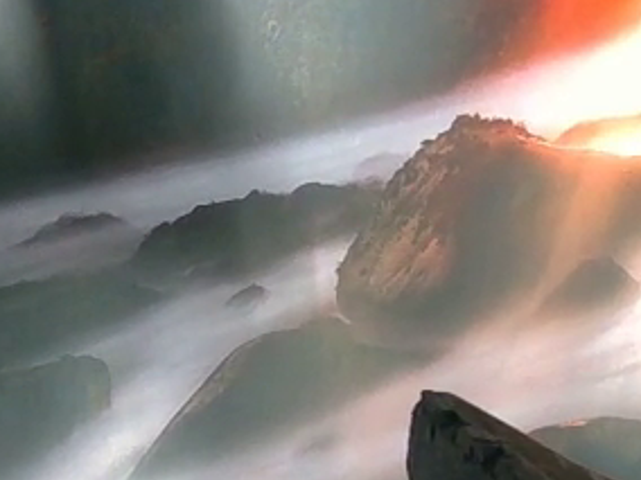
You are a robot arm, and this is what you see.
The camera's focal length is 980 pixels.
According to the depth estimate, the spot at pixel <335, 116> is 6.3 in from the camera.
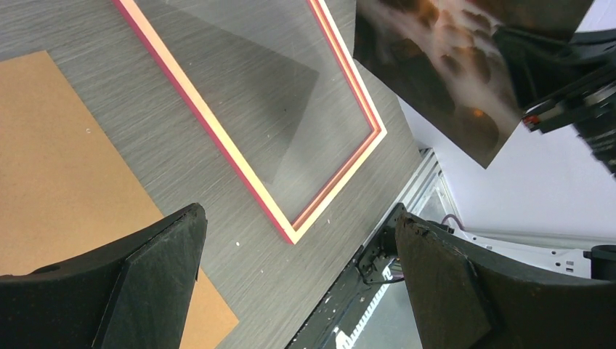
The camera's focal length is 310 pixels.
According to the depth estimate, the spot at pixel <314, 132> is 22.5 in from the camera.
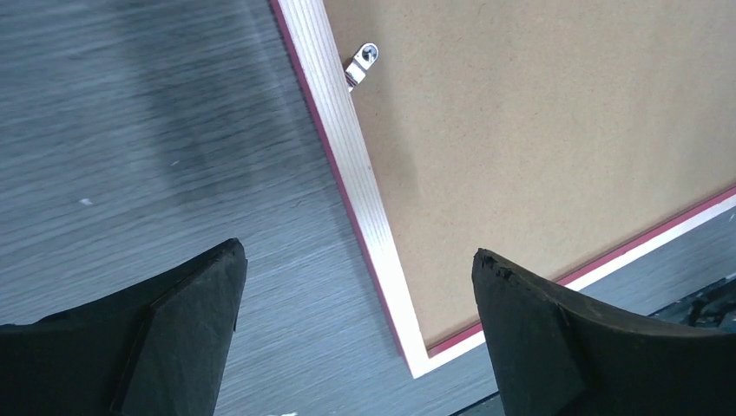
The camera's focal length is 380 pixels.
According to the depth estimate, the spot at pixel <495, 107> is 7.3 in from the camera.
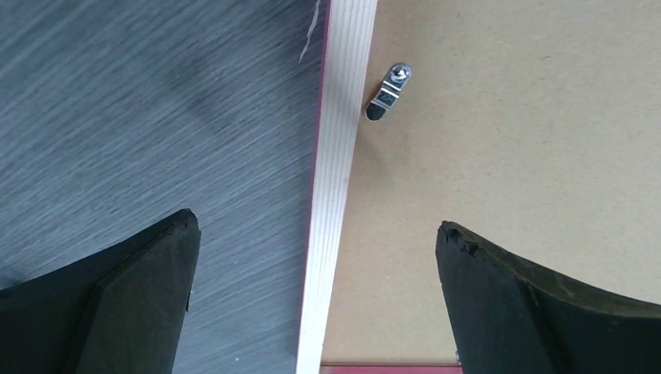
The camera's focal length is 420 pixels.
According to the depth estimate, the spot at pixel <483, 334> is 4.2 in from the camera.
